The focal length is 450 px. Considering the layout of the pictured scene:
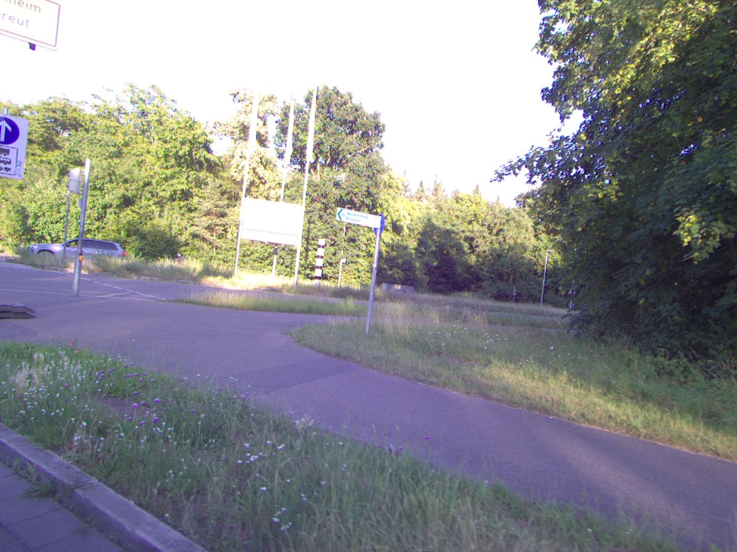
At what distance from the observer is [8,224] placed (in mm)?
40474

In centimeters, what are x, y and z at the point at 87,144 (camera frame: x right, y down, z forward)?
(-2542, -1144, 4213)

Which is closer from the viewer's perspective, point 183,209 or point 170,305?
point 170,305

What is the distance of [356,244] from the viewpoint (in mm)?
50617

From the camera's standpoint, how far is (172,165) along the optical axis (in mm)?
50757

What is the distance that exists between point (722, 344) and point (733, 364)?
788 millimetres

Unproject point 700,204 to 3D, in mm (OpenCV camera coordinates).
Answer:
(4722, -983, 6384)

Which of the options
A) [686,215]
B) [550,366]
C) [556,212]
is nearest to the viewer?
[686,215]

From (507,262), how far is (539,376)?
193 feet

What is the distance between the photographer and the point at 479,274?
64915mm

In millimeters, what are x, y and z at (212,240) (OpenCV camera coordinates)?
(-15301, -3281, 44958)

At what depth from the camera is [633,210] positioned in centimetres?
891

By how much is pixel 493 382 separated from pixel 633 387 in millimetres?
2091

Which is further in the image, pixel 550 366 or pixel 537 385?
pixel 550 366

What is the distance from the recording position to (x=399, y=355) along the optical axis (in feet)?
25.8

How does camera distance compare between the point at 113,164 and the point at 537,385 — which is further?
the point at 113,164

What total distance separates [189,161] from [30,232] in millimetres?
16134

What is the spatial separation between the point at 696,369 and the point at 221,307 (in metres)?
11.7

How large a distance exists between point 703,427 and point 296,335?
6.61 meters

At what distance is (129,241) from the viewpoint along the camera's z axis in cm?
4083

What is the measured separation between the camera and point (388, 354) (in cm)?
798

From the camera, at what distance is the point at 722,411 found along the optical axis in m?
5.92

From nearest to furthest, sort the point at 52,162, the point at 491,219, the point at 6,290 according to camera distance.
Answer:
the point at 6,290, the point at 52,162, the point at 491,219
